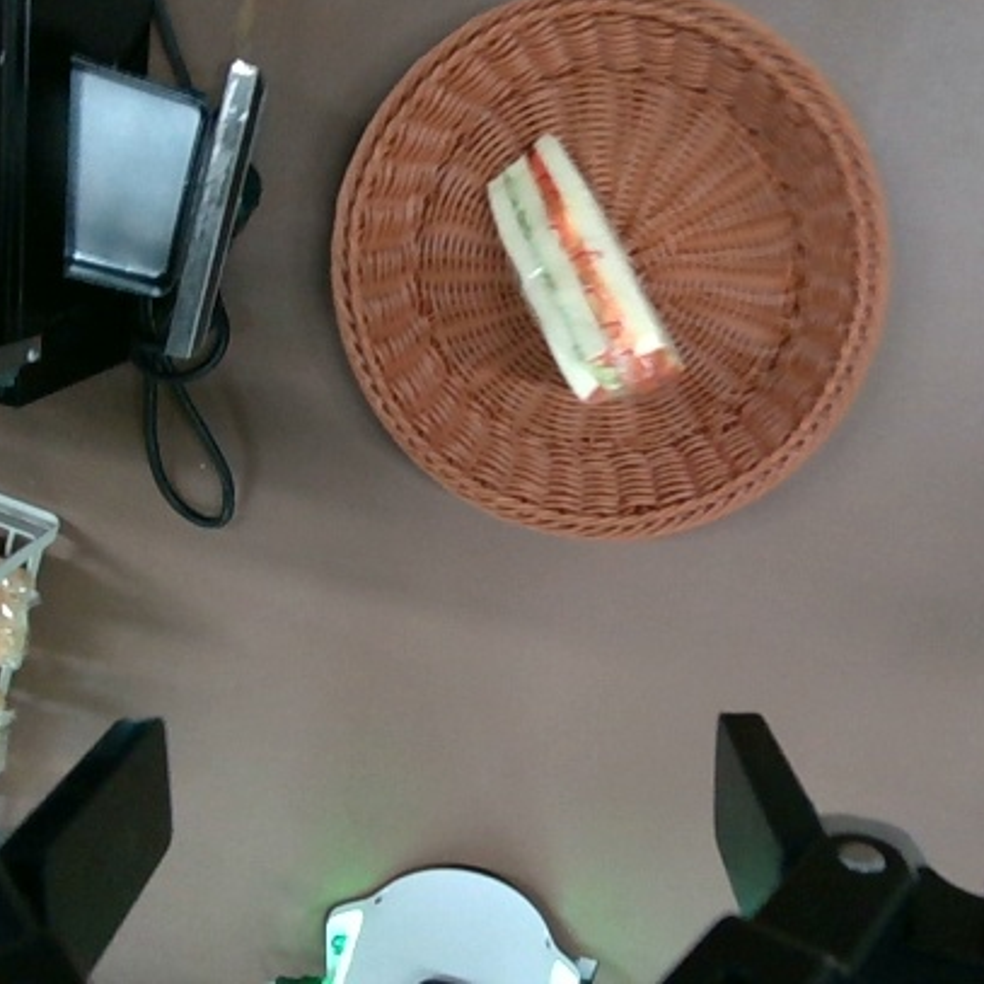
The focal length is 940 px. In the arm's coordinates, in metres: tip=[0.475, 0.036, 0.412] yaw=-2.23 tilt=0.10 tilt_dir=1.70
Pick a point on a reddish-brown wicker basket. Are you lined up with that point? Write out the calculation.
Reddish-brown wicker basket: pixel (728, 168)
Spot straight below the gripper: (578, 385)
Gap right in the image ≈ 0.078 m
Gap up in the image ≈ 0.101 m
Image right, in the arm's axes = (cos(yaw), sin(yaw)) = (cos(-2.23), sin(-2.23)) = (-0.612, -0.790)
Image up, in the arm's axes = (-sin(yaw), cos(yaw)) = (0.790, -0.612)
Move = gap right * image right + gap up * image up = 0.078 * (-0.612, -0.790) + 0.101 * (0.790, -0.612) = (0.032, -0.123) m
Goal = tip + move = (0.475, 0.036) + (0.032, -0.123) = (0.507, -0.087) m
Distance to move = sqrt(0.032^2 + (-0.123)^2) = 0.127 m
Lined up (within 0.02 m)? 0.127 >= 0.02, so no
